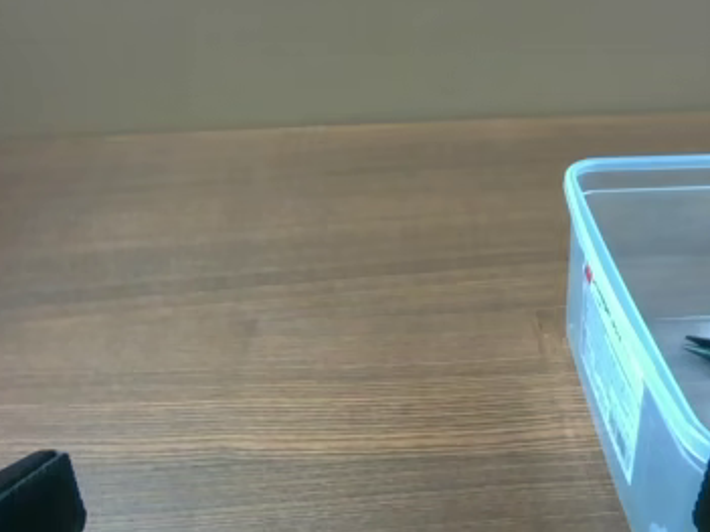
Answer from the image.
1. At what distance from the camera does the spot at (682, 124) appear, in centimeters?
57.5 cm
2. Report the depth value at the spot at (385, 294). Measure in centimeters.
40.1 cm
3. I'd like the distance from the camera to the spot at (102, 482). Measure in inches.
11.9 in
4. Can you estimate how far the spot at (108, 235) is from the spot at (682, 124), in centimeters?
49.5 cm
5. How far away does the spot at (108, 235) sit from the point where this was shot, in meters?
0.479 m
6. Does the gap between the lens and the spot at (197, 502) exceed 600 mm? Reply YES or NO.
NO
